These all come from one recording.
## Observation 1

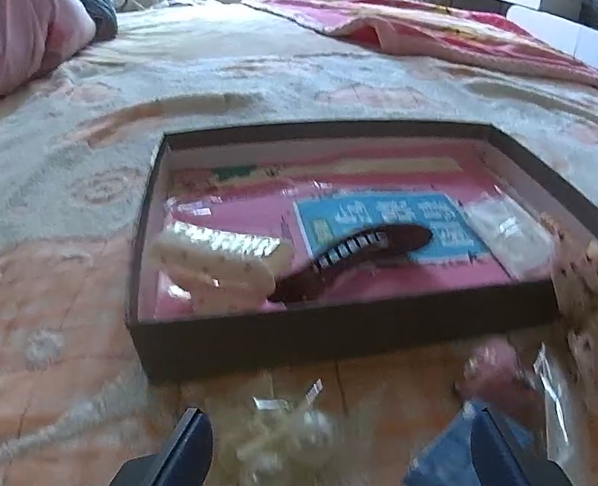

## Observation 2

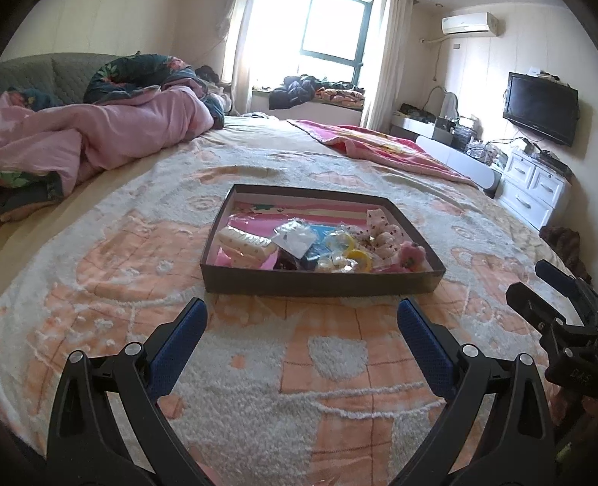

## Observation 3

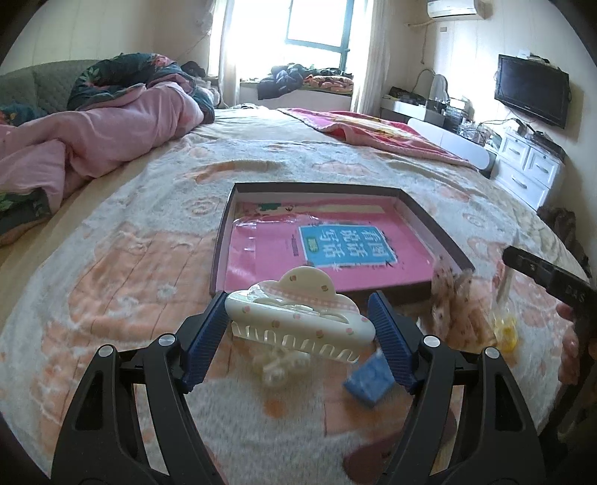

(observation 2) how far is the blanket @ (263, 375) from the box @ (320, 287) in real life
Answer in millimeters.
112 mm

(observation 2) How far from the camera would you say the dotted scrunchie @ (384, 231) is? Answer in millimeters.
304 mm

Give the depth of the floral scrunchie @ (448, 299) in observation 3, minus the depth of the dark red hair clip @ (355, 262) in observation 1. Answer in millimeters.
-62 mm

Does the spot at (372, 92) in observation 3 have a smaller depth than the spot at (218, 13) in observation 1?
no

